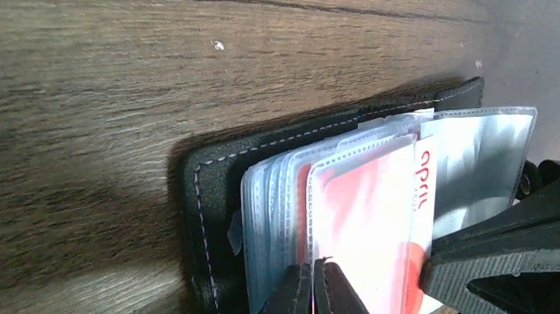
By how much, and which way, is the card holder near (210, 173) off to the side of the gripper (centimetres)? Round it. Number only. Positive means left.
+2

